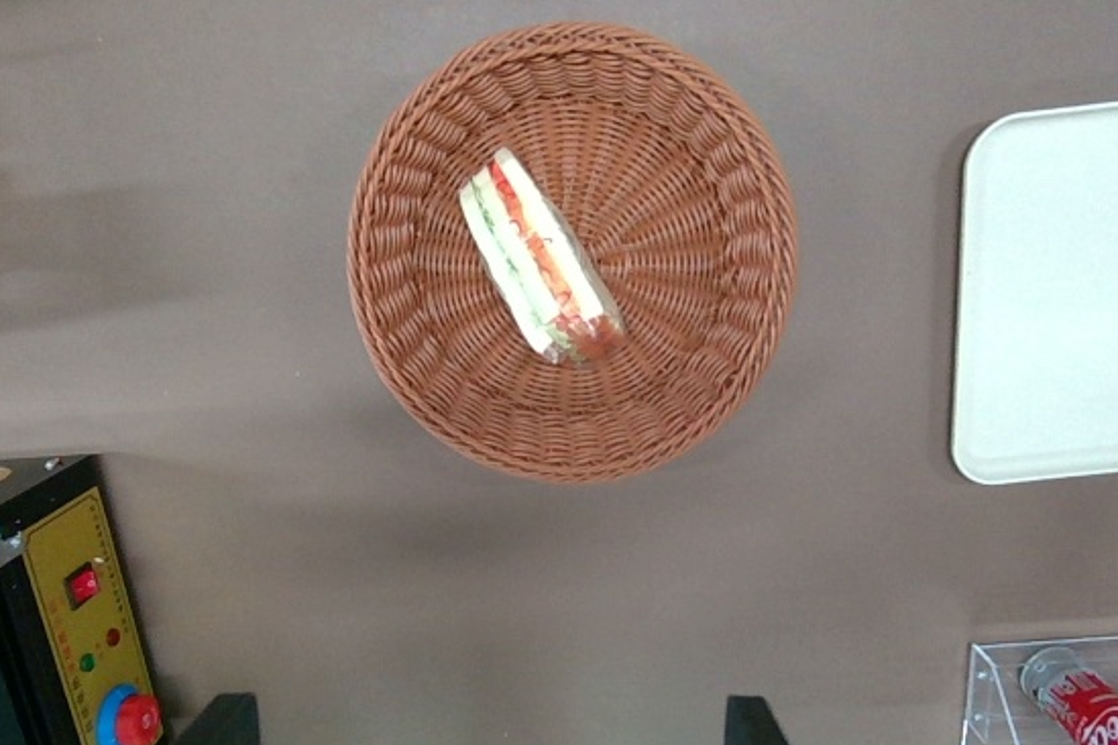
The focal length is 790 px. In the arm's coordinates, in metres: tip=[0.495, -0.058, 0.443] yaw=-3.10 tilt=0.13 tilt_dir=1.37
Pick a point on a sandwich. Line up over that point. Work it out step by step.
Sandwich: pixel (538, 259)
Where the gripper would land: (555, 355)
Offset right in the picture ≈ -0.006 m
Offset up in the picture ≈ 0.074 m
Picture right, in the arm's axes = (cos(yaw), sin(yaw)) = (cos(-3.10), sin(-3.10)) = (-0.999, -0.042)
Picture up, in the arm's axes = (-sin(yaw), cos(yaw)) = (0.042, -0.999)
Move = offset right * picture right + offset up * picture up = -0.006 * (-0.999, -0.042) + 0.074 * (0.042, -0.999) = (0.009, -0.074) m
New position = tip + move = (0.495, -0.058) + (0.009, -0.074) = (0.504, -0.132) m
Distance to move = sqrt(0.009^2 + (-0.074)^2) = 0.075 m
Already lined up (within 0.02 m)? 0.075 >= 0.02, so no
